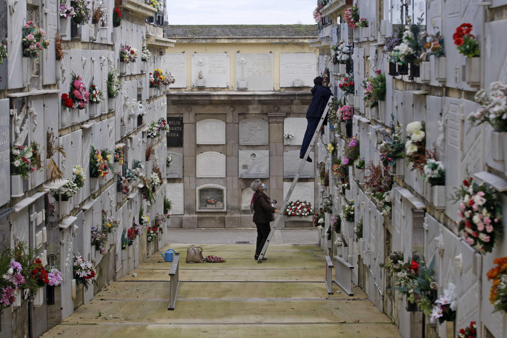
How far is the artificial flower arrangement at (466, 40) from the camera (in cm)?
654.7
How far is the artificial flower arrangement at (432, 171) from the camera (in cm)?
806.2
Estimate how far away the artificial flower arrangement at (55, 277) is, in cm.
985.2
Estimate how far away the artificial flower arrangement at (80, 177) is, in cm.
1205.5
